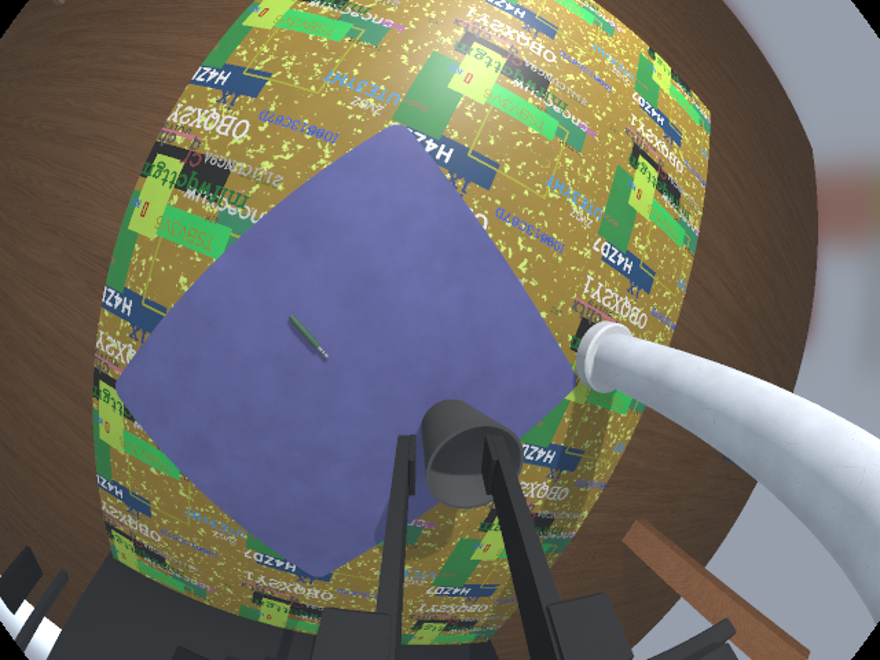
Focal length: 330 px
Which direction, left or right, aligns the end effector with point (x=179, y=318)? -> left
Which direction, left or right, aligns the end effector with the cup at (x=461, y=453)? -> right
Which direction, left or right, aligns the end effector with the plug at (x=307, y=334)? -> left
